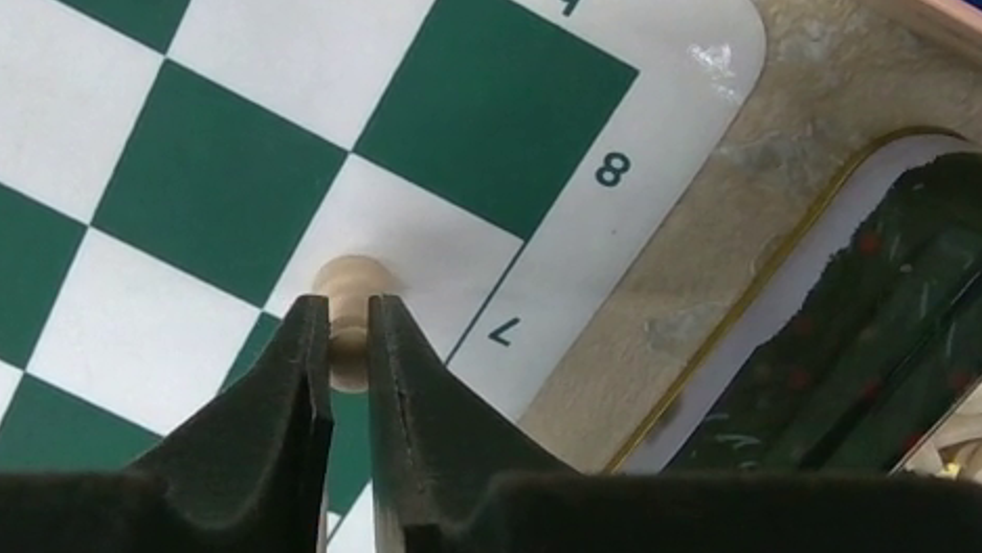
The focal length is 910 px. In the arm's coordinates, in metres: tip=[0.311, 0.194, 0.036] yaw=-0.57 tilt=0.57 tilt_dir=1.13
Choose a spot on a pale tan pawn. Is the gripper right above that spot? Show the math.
Pale tan pawn: at (356, 273)
Going straight down, the gripper lands at: (360, 257)
Gap right in the image ≈ 0.000 m
Gap up in the image ≈ -0.001 m
Image right, in the arm's axes = (cos(yaw), sin(yaw)) = (cos(-0.57), sin(-0.57)) = (0.842, -0.540)
Image up, in the arm's axes = (-sin(yaw), cos(yaw)) = (0.540, 0.842)
Move = gap right × image right + gap up × image up = 0.000 × (0.842, -0.540) + (-0.001) × (0.540, 0.842) = (-0.001, -0.001) m
New position = tip + move = (0.311, 0.194) + (-0.001, -0.001) = (0.310, 0.193) m
Distance to move = √((-0.001)² + (-0.001)²) = 0.001 m
Lined up (within 0.02 m)? 0.001 < 0.02, so yes
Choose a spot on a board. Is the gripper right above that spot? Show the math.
Board: at (11, 17)
Going straight down, the gripper lands at: (360, 257)
Gap right in the image ≈ -0.062 m
Gap up in the image ≈ 0.045 m
Image right, in the arm's axes = (cos(yaw), sin(yaw)) = (cos(-0.57), sin(-0.57)) = (0.842, -0.540)
Image up, in the arm's axes = (-sin(yaw), cos(yaw)) = (0.540, 0.842)
Move = gap right × image right + gap up × image up = -0.062 × (0.842, -0.540) + 0.045 × (0.540, 0.842) = (-0.028, 0.071) m
New position = tip + move = (0.311, 0.194) + (-0.028, 0.071) = (0.283, 0.265) m
Distance to move = √((-0.028)² + 0.071²) = 0.076 m
Lined up (within 0.02 m)? 0.076 ≥ 0.02, so no
